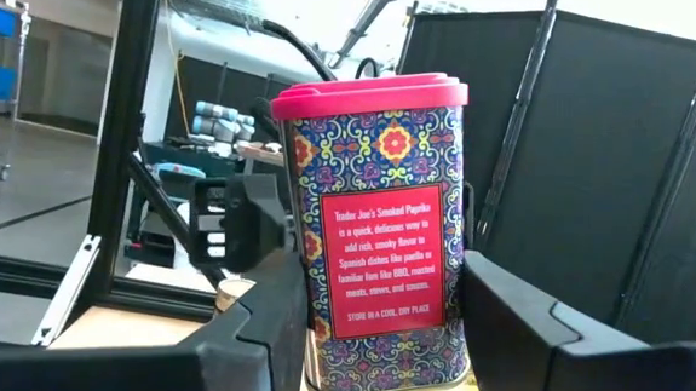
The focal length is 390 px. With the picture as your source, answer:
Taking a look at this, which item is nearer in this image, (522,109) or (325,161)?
(325,161)

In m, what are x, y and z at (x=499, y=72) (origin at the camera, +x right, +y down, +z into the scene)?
(0.513, -0.419, 1.343)

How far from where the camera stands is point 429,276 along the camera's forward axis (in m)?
0.10

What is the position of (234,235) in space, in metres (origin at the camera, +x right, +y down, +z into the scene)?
(-0.070, 0.025, 0.240)

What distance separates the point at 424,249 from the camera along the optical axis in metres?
0.09

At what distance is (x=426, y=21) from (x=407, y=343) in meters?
1.60

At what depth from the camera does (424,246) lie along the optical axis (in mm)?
94

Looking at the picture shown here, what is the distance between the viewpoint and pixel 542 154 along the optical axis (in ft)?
4.28

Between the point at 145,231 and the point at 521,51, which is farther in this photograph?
the point at 145,231

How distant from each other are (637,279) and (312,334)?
157.7 cm

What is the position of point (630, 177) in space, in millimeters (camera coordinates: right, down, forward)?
(913, -59, 1273)

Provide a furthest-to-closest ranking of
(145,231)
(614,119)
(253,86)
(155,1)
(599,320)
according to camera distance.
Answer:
(253,86) → (145,231) → (599,320) → (614,119) → (155,1)

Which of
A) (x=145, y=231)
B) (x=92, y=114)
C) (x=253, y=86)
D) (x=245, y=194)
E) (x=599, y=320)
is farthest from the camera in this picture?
(x=92, y=114)

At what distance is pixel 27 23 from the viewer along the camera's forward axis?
3.67m

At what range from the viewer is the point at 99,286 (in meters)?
0.58

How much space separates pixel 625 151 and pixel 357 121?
58.28 inches

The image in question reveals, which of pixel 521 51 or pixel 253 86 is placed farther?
pixel 253 86

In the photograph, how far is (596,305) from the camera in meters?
1.35

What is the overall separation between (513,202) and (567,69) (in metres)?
0.46

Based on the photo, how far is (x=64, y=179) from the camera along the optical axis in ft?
12.84

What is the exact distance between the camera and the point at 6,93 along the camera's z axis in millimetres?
3427

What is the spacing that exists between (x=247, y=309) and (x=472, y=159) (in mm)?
1410

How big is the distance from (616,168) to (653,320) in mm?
562
